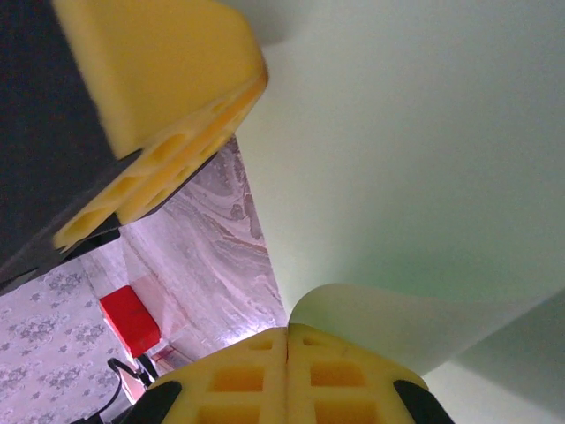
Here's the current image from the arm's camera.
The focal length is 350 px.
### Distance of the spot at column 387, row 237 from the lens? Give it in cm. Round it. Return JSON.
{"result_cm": 9}

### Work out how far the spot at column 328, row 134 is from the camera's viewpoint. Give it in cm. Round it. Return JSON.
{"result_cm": 9}

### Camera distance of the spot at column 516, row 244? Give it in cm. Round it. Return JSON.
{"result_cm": 6}

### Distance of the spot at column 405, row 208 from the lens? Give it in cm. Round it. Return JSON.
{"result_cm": 8}

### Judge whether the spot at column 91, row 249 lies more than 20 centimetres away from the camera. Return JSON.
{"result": false}

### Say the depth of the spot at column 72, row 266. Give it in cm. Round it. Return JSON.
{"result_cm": 59}

